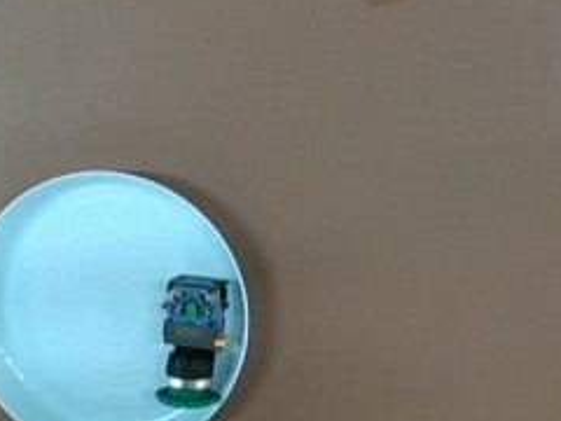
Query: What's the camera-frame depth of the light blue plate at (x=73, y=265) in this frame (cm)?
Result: 58.5 cm or so.
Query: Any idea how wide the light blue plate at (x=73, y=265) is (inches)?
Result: My estimate is 7.3 in.
